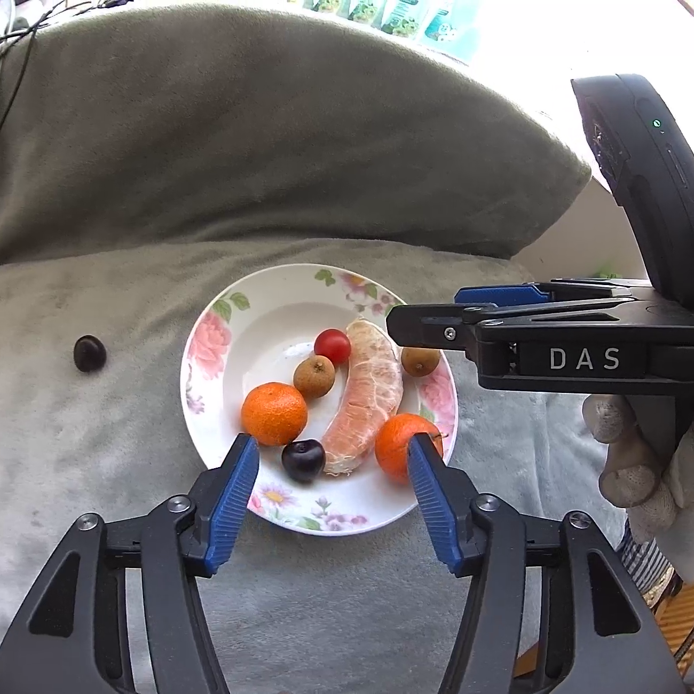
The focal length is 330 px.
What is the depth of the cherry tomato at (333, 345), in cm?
22.0
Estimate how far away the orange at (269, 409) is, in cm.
18.3
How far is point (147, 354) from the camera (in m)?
0.191
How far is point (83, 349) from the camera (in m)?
0.161
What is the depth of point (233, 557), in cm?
15.3
